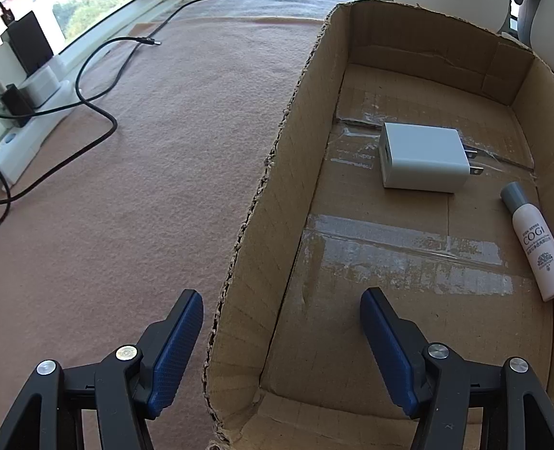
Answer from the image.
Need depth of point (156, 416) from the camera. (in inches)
2.4 in
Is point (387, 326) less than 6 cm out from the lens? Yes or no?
no
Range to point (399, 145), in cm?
14.1 cm
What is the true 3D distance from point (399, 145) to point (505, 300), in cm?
10.1 cm
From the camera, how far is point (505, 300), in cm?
11.5 cm
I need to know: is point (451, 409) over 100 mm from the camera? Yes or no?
no
